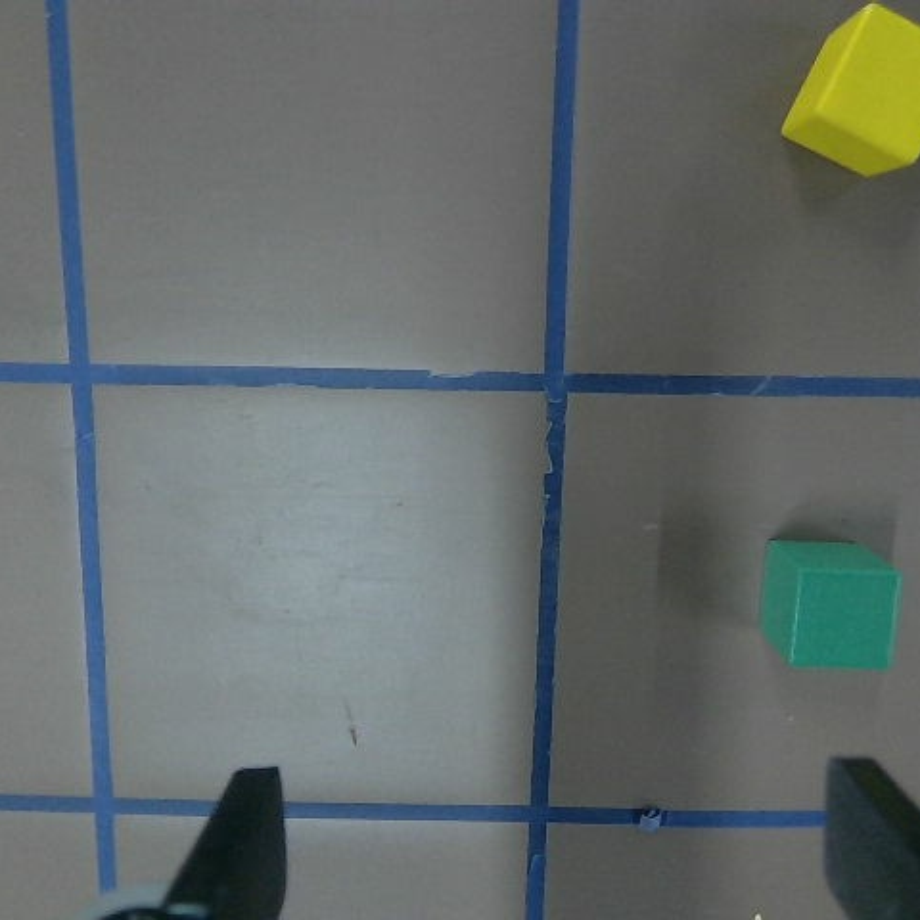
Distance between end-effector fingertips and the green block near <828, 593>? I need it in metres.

It measures 0.297m.

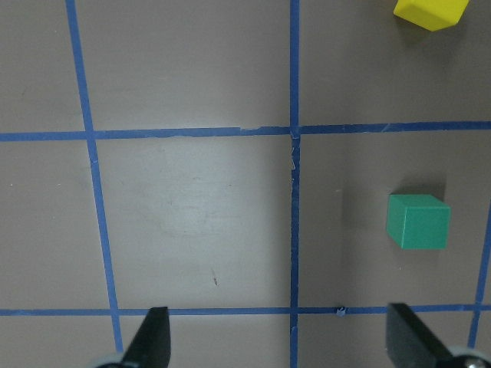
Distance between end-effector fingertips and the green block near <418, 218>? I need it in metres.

It measures 0.281m.

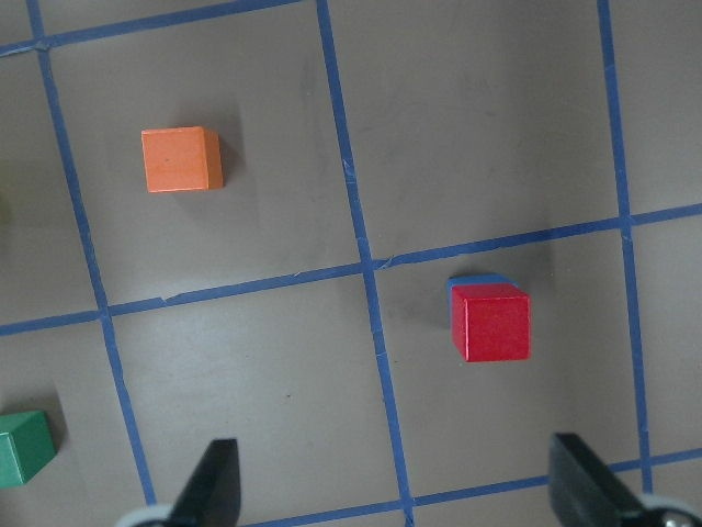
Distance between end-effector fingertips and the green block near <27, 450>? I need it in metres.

It measures 0.436m.

